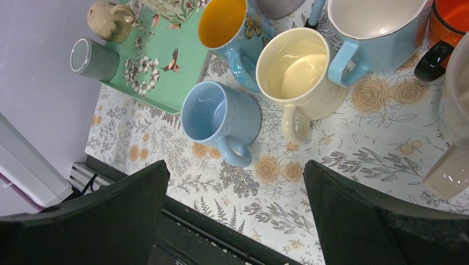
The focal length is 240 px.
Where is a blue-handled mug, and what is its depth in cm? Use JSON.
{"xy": [245, 38], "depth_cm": 30.0}
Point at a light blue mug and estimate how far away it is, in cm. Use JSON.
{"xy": [230, 117], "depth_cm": 32.4}
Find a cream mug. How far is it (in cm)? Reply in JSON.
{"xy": [297, 55], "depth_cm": 34.1}
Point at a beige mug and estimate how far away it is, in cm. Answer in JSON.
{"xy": [111, 16], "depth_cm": 61.3}
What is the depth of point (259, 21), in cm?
30.7
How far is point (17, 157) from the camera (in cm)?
40.0
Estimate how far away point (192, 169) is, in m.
0.456
